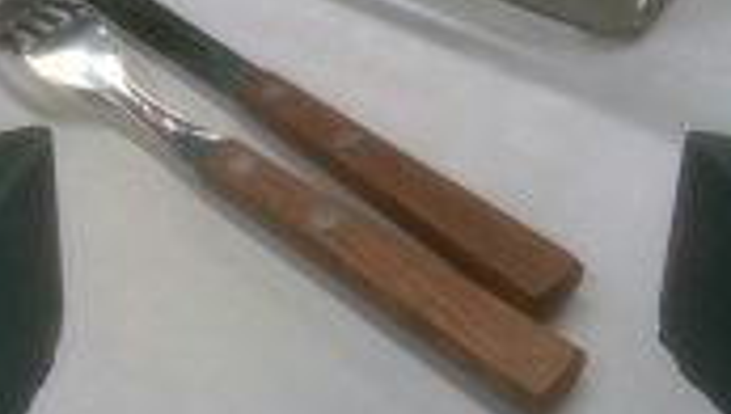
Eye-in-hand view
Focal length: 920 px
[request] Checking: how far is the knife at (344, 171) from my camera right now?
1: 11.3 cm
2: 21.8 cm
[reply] 2
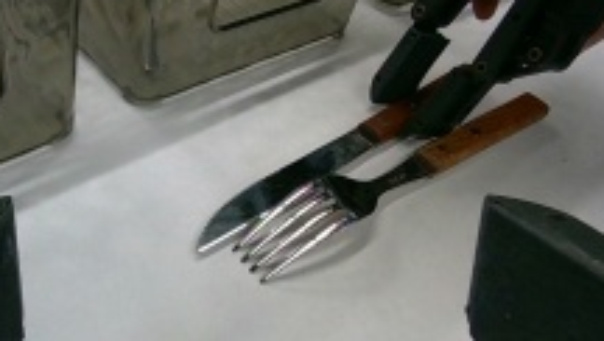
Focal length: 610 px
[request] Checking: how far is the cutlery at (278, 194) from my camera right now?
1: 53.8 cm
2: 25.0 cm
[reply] 2
